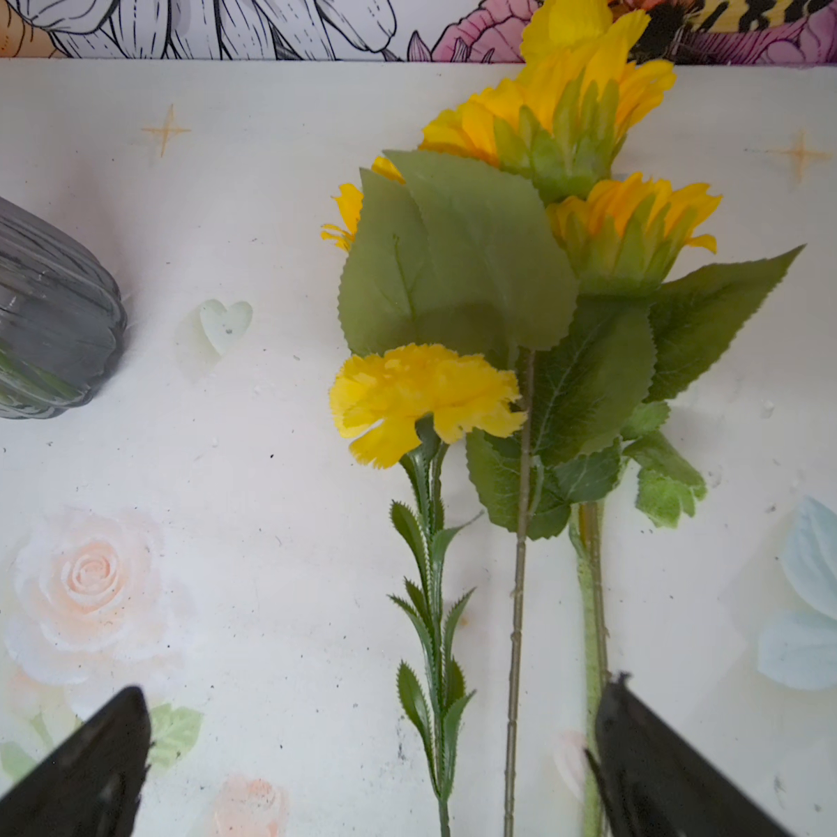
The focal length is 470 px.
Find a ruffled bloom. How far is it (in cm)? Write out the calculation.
Location: (389, 390)
Edges: (335, 420), (514, 376)
Apparent size = √((514 − 335)² + (420 − 376)²) = 184 px
Real size ≈ 7.2 cm
Distance from the camera = focal length × real size ÷ apparent size = 470 × 7.2 ÷ 184 = 18.4 cm
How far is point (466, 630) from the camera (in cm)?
24.2
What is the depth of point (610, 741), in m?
0.09
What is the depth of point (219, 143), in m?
0.31
